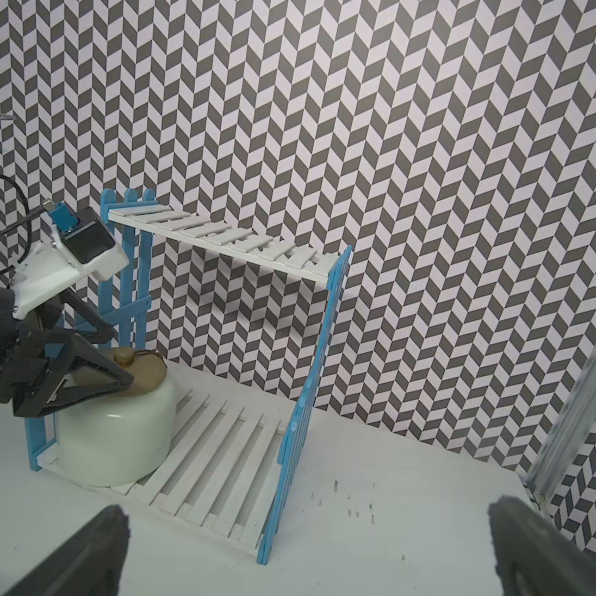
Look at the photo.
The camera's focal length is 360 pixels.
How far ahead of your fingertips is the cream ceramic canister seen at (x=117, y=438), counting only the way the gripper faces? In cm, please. 22.4 centimetres
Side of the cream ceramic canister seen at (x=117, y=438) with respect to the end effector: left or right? Left
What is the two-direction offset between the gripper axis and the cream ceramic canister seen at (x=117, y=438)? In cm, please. 18.5 centimetres left, then 20.4 centimetres down
